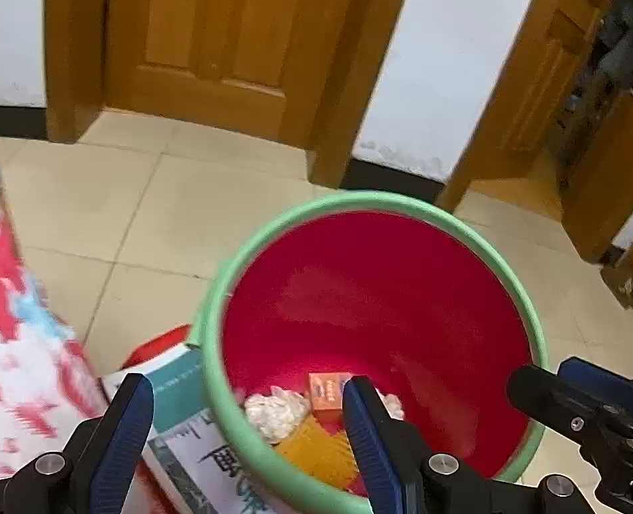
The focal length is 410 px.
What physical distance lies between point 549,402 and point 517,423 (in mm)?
141

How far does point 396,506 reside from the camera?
2.78 inches

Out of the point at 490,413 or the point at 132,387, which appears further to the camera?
the point at 490,413

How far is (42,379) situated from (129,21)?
138.6cm

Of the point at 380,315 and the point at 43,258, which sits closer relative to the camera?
the point at 380,315

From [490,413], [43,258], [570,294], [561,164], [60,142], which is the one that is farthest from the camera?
[561,164]

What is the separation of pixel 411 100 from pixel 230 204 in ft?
2.03

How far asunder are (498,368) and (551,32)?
1609 millimetres

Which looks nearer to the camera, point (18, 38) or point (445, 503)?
point (445, 503)

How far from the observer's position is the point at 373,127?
1211mm

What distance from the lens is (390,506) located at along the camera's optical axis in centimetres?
7.3

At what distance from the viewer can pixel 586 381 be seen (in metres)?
0.18

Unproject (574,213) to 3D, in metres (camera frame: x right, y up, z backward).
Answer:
(1.297, 0.225, -1.761)

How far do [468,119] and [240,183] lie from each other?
2.445ft

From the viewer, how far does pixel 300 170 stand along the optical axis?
4.529 ft

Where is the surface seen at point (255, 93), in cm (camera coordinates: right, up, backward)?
(-19.7, 56.3, -133.4)

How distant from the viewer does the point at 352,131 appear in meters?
1.21

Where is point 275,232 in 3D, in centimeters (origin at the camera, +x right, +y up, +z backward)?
(-3.0, 1.8, -30.1)

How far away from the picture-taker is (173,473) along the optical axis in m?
0.38

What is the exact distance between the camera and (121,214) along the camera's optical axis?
1000 millimetres

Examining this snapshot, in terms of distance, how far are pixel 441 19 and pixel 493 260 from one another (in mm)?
949

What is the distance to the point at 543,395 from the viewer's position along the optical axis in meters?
0.14

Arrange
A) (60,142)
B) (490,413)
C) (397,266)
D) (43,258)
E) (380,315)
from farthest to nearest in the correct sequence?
(60,142), (43,258), (380,315), (397,266), (490,413)
